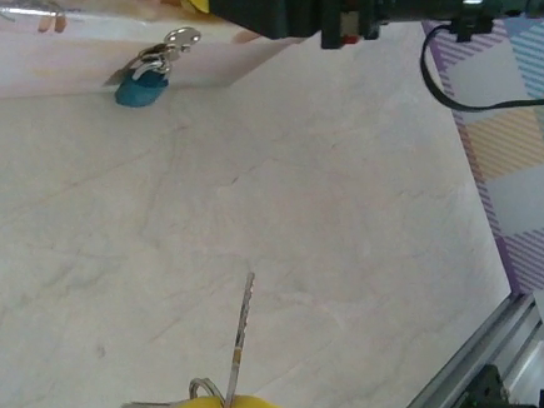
**How much distance separates the camera from the tiny teal-blue padlock at <139, 88> (centimetres)?**
28.2 centimeters

**Find the distance between point <530, 343> and the camera. (Unit: centimetres)**
69.4 centimeters

**For this image, determine the depth of the pink picture tin at <19, 14>. (Unit: centimetres)**
18.0 centimeters

**how about point <31, 372>, is it farther than 50 centimeters from the camera
Yes or no?**
no

**How far from the camera would you say point <375, 207> is (centimetres)?**
49.5 centimeters

**Which is at less depth: point <452, 152> or point <160, 90>?**
point <160, 90>

**How far off is point <36, 150> from whoever took this picture (centimetres)?**
25.7 centimeters

**Not the pixel distance, the real one: how far is the pink picture tin at <19, 14> from point <452, 152> (centimetres)?**
58.5 centimeters

